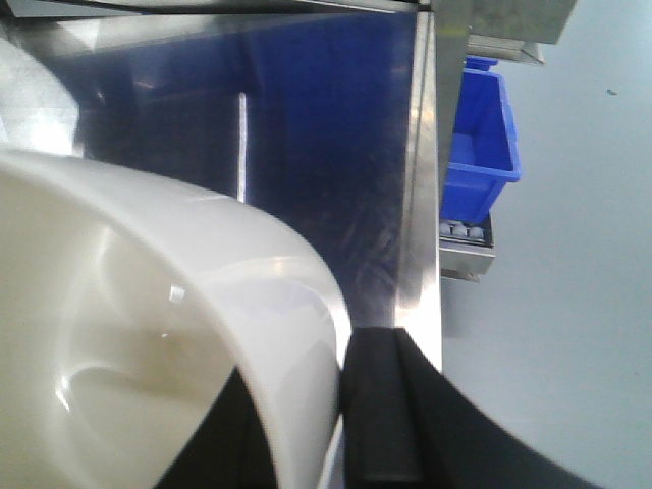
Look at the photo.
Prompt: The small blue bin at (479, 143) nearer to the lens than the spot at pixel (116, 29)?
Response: no

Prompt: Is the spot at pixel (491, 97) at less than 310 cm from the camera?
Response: yes

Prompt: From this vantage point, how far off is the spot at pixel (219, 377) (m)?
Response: around 0.162 m

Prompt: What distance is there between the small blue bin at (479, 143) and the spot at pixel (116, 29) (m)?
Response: around 0.936 m

